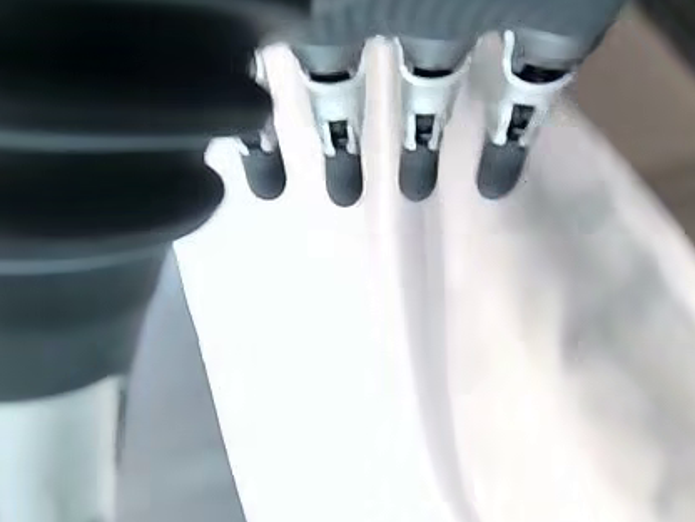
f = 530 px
(1) How far back from point [233, 19] is point [425, 144] along the optical axis?
Solution: Roughly 102 mm.
(2) Estimate the distance that separates point [425, 144] and point [233, 19].
Solution: Looks like 109 mm.
(3) depth from camera for point [4, 154]
Solution: It's about 62 mm away.
(4) For this image, determine the depth of point [97, 395].
Solution: 86 mm or so.
(5) Not the pixel distance, the real one: how far is point [4, 154] from point [261, 15]?
Solution: Close to 35 mm.
(6) Less than 100 mm between the lens and point [261, 15]? (yes/no)
Solution: Yes.
(7) Let me check the distance from point [97, 395] to point [228, 109].
Solution: I get 52 mm.
